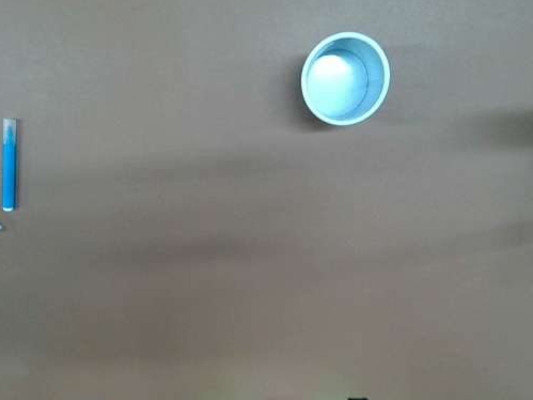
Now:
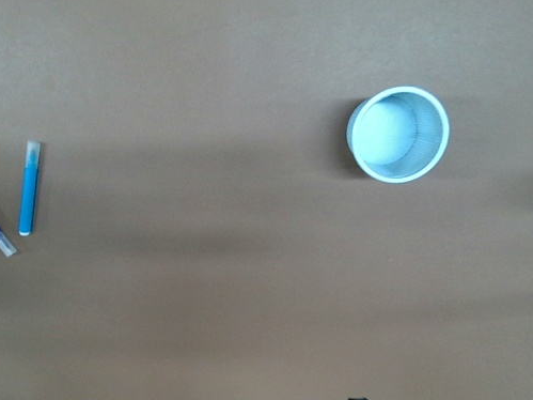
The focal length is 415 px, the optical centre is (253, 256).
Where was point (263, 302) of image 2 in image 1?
[239, 258]
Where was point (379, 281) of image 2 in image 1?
[347, 230]
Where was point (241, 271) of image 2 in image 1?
[216, 229]
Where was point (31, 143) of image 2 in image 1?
[7, 120]
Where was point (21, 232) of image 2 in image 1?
[5, 208]
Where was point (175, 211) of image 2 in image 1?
[149, 176]
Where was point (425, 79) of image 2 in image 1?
[370, 30]
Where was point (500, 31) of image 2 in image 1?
out of view
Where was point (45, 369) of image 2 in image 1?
[38, 342]
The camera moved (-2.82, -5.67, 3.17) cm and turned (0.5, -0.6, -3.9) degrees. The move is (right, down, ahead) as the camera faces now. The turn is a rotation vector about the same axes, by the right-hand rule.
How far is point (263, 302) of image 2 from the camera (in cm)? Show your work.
Match in image 1: (239, 258)
Lens distortion: small
Without the rotation = (239, 258) rotated by (-0.5, 0.6, 3.9) degrees = (243, 261)
Parallax in y = 261 - 302 = -41 px
Pixels from centre = 261 - 256 = 5 px
Depth = (focal length · move down - pixels from centre · move ahead) / parallax = (415 · (-5.67) - 5 · 3.17) / (-41) = (-2353.05 - 15.85) / (-41) = -2368.9 / (-41) = 57.8 cm
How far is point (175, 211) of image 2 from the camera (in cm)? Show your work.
Match in image 1: (149, 176)
Lens distortion: small
Without the rotation = (149, 176) rotated by (-0.5, 0.6, 3.9) degrees = (159, 173)
Parallax in y = 173 - 211 = -38 px
Pixels from centre = 173 - 256 = -83 px
Depth = (focal length · move down - pixels from centre · move ahead) / parallax = (415 · (-5.67) - (-83) · 3.17) / (-38) = (-2353.05 - (-263.11)) / (-38) = -2089.94 / (-38) = 55.0 cm
